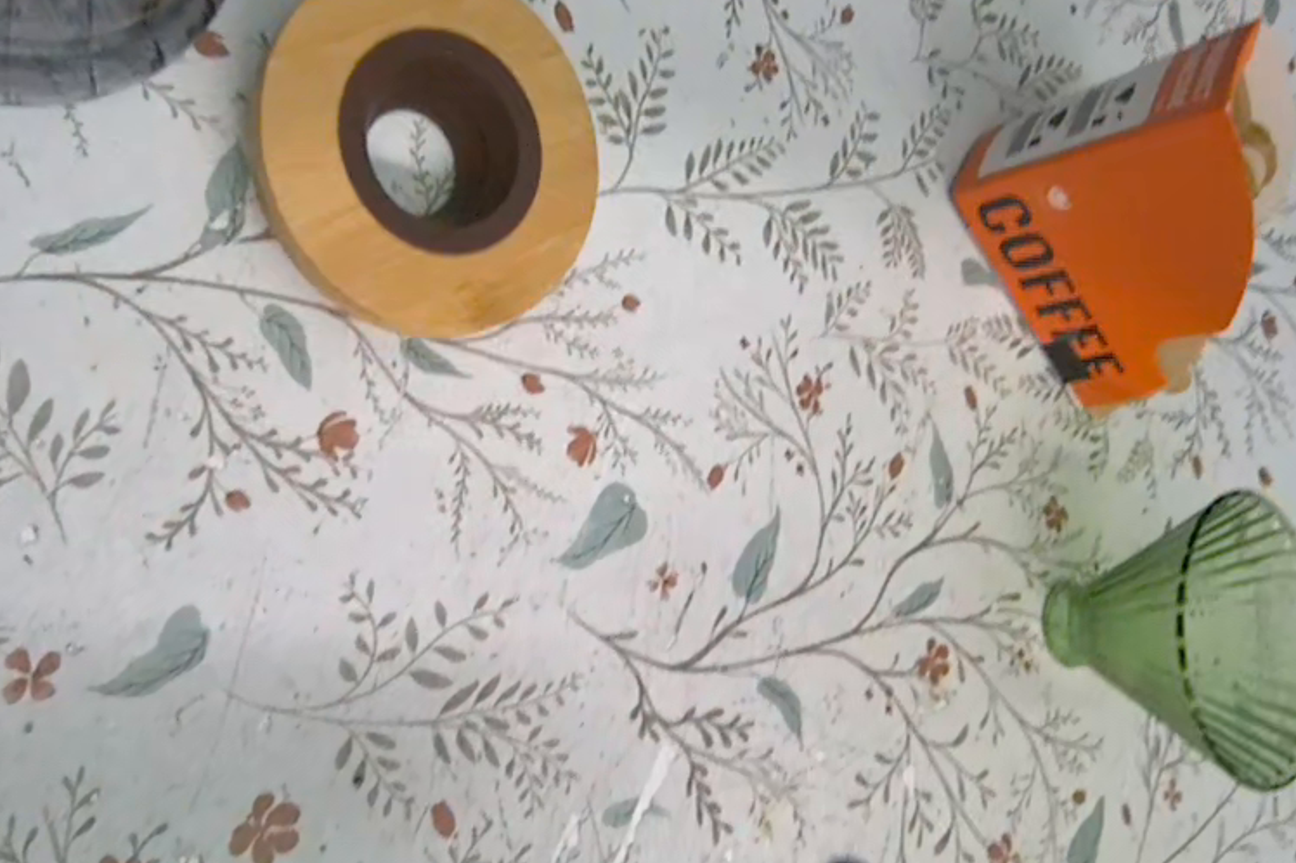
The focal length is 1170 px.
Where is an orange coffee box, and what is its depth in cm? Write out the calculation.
Location: (1113, 210)
Opposite edges: (1095, 86), (1208, 341)
Size in the image = √((1208 - 1095)² + (341 - 86)²) = 279 px
Physical size ≈ 9.9 cm
Depth = focal length × physical size / size in the image = 1170 × 9.9 / 279 = 41.5 cm
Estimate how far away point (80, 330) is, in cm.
28.7
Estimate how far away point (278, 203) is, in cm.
29.4
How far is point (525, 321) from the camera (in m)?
0.358
